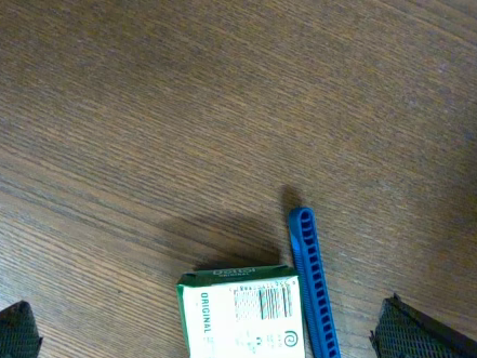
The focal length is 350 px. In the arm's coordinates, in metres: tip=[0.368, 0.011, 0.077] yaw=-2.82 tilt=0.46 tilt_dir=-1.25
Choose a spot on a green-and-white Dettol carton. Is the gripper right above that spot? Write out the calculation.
Green-and-white Dettol carton: at (241, 314)
Going straight down, the gripper lands at: (208, 260)
Error right in the picture ≈ 0.015 m
Error up in the picture ≈ -0.019 m
Picture right, in the arm's axes = (cos(yaw), sin(yaw)) = (cos(-2.82), sin(-2.82)) = (-0.949, -0.316)
Picture up, in the arm's axes = (-sin(yaw), cos(yaw)) = (0.316, -0.949)
Move = error right × picture right + error up × picture up = 0.015 × (-0.949, -0.316) + (-0.019) × (0.316, -0.949) = (-0.020, 0.013) m
New position = tip + move = (0.368, 0.011) + (-0.020, 0.013) = (0.348, 0.024) m
Length of the move = √((-0.020)² + 0.013²) = 0.024 m
Lined up (within 0.02 m)? 0.024 ≥ 0.02, so no
